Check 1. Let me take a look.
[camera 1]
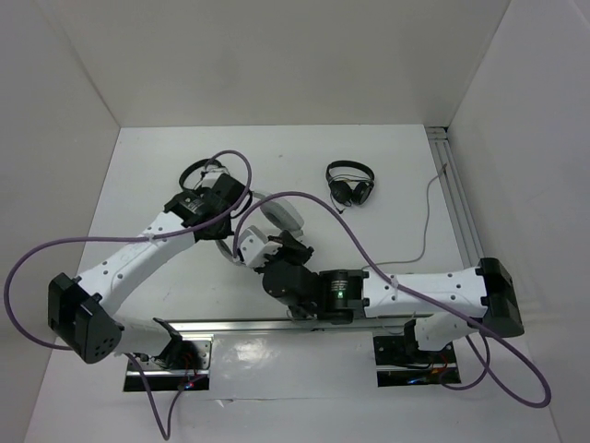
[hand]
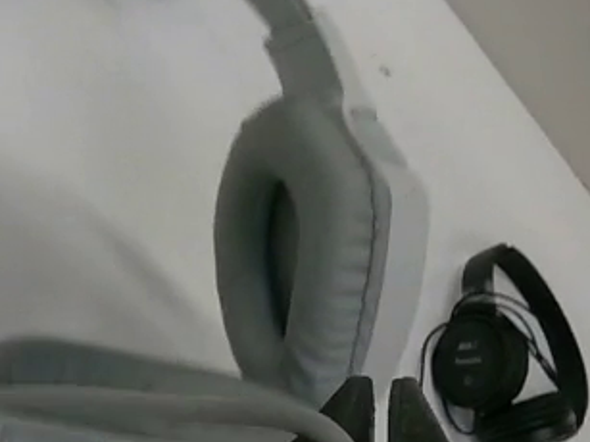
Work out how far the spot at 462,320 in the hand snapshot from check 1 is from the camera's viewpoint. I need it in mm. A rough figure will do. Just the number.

525

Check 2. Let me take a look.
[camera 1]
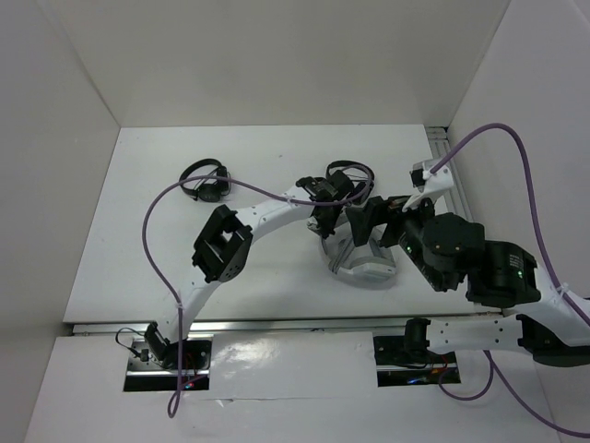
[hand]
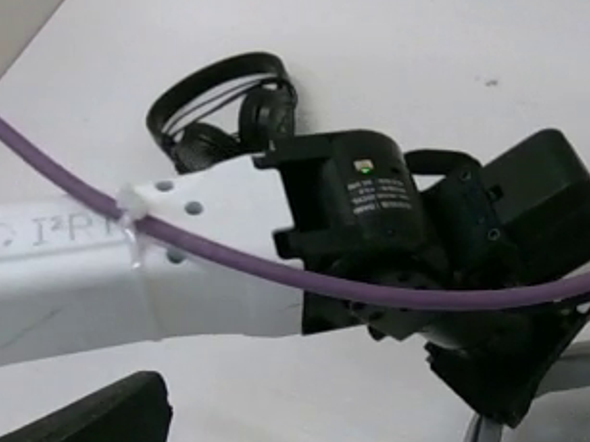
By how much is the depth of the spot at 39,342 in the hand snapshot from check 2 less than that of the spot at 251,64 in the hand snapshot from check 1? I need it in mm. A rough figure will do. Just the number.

260

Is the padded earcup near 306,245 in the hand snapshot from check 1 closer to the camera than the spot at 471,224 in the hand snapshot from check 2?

Yes

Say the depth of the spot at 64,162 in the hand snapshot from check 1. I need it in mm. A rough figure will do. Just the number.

441

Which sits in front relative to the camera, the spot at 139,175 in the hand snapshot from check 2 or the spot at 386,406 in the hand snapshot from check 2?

spot at 386,406 in the hand snapshot from check 2

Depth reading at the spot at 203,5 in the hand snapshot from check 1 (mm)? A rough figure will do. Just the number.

546

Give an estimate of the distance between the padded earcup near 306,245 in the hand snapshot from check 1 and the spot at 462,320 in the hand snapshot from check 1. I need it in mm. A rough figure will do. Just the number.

304

